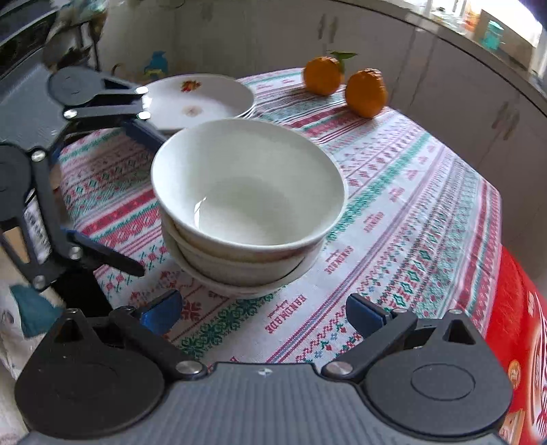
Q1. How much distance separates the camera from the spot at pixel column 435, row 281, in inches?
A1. 8.6 inches

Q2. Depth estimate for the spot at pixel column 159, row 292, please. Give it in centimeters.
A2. 18.3 centimeters

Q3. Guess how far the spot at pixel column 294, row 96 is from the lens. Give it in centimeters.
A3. 42.1 centimeters

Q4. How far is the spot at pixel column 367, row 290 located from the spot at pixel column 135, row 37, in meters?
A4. 1.910 meters

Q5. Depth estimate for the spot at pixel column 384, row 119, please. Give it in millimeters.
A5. 420 millimeters

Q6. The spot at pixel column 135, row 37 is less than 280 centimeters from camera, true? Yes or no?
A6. Yes

